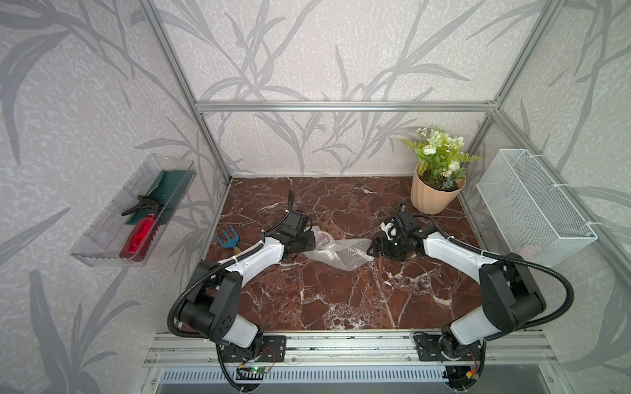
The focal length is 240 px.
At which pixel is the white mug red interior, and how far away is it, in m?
(323, 239), 0.918 m
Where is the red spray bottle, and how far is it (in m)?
(142, 233), 0.607 m
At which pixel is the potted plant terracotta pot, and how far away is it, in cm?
(438, 175), 103.5 cm
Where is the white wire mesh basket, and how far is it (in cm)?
(545, 229), 62.4 cm
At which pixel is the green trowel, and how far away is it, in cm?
(164, 196), 72.9 cm
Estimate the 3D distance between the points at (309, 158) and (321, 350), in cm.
80.5
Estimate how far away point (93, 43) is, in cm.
57.5
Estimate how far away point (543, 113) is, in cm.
77.9
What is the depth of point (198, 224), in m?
1.029
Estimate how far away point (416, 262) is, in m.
0.940
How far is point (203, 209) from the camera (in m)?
1.068
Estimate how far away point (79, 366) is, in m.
0.550
